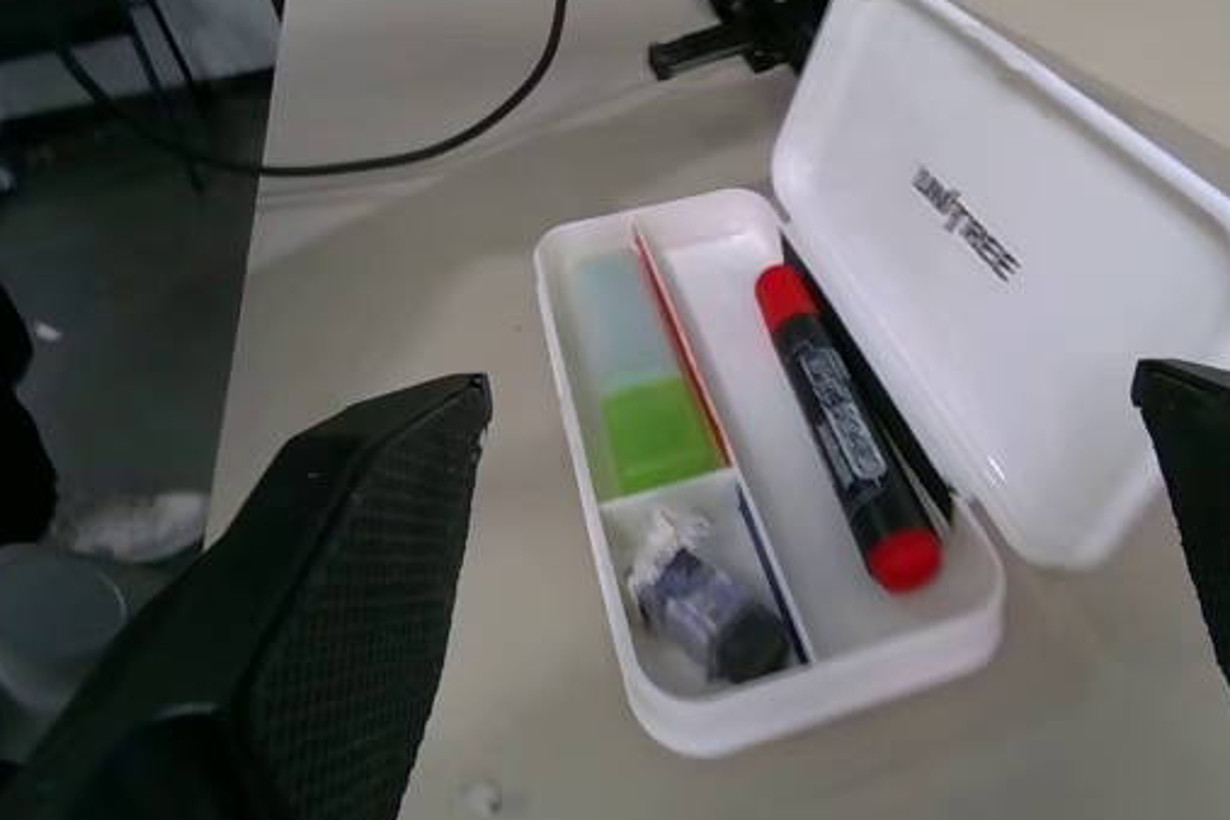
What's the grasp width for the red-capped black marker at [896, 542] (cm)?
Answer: 1.4cm.
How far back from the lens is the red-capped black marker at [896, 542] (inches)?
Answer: 7.9in.
